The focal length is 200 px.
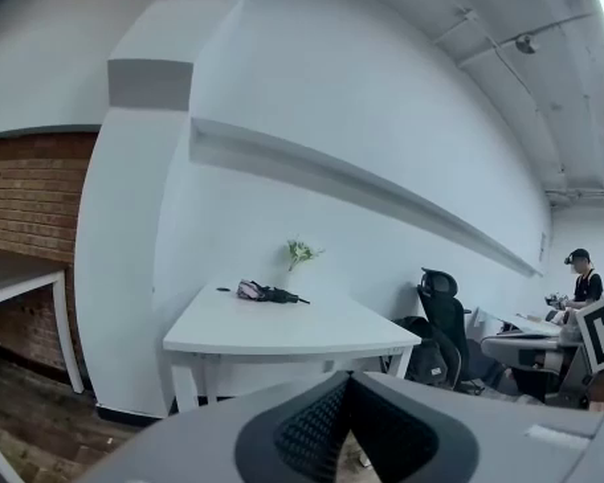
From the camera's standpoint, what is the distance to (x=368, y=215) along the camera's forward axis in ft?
3.898

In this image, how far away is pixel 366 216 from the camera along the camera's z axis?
3.885ft

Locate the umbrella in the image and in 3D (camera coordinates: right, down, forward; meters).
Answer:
(270,291), at (-0.135, 0.209, 0.837)

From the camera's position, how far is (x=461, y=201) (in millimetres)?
1240

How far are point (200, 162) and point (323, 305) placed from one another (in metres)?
0.913

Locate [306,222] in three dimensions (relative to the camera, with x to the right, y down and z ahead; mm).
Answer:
(23, -100, 1090)

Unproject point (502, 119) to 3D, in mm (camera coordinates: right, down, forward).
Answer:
(2294, -1648, 1535)

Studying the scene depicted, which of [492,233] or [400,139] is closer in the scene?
[400,139]

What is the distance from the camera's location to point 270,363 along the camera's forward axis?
1.560ft

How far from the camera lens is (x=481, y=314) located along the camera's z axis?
151.4 centimetres

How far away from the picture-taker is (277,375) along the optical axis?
3.389 feet

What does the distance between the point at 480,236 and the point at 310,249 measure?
1740 mm

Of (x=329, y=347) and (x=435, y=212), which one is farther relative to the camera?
(x=435, y=212)

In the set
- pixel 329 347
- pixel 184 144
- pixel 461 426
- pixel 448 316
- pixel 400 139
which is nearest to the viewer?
pixel 461 426

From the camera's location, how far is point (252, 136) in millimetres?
925

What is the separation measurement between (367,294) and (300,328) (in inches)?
29.22

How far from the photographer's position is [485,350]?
14.9 centimetres

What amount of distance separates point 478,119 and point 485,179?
24.93 inches
